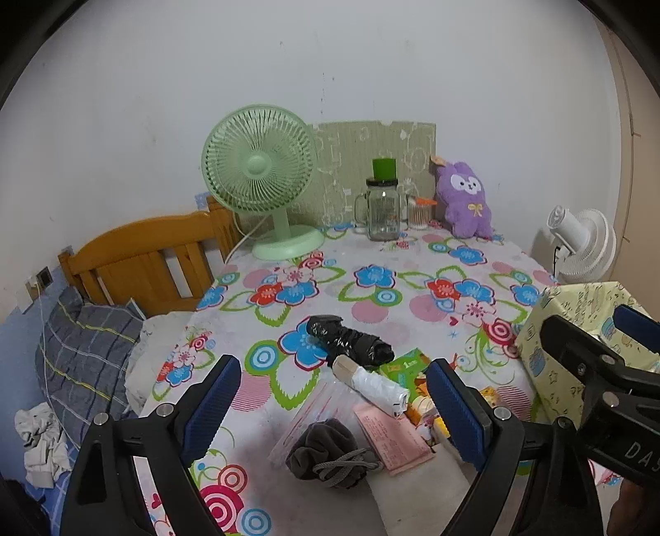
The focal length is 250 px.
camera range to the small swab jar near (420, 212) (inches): 23.8
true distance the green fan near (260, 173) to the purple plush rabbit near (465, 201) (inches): 18.8
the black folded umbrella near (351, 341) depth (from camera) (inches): 11.2
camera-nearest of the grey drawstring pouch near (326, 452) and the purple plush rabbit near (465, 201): grey drawstring pouch
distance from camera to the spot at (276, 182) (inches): 16.7
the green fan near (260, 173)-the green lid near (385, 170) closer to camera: green fan
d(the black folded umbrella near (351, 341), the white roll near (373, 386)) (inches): 2.7
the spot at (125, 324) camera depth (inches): 25.7
